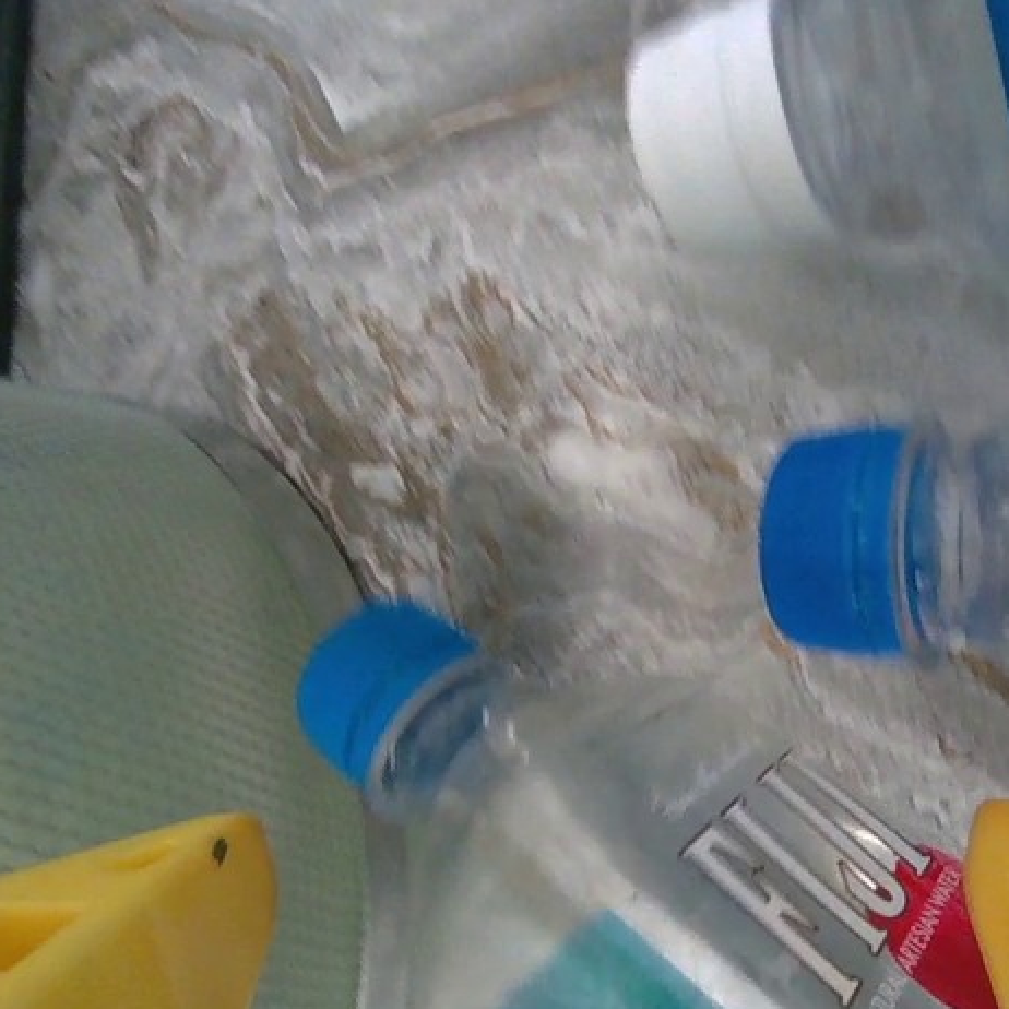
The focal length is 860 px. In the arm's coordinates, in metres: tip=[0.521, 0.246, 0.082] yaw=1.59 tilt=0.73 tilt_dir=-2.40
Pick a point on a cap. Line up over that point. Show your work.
Cap: at (706, 119)
Spot straight below the gripper: (790, 759)
Offset right in the picture ~ 0.011 m, ignoring height (the point only appears left of the landing spot because of the viewpoint)
Offset up in the picture ~ 0.084 m
Picture right, in the arm's axes = (cos(yaw), sin(yaw)) = (cos(1.59), sin(1.59)) = (-0.019, 1.000)
Picture up, in the arm's axes = (-sin(yaw), cos(yaw)) = (-1.000, -0.019)
Move = offset right * picture right + offset up * picture up = 0.011 * (-0.019, 1.000) + 0.084 * (-1.000, -0.019) = (-0.084, 0.009) m
Target = tip + move = (0.521, 0.246) + (-0.084, 0.009) = (0.437, 0.255) m
Distance to move = sqrt((-0.084)**2 + 0.009**2) = 0.084 m
Lined up to begin with (within 0.02 m)? 0.084 >= 0.02, so no
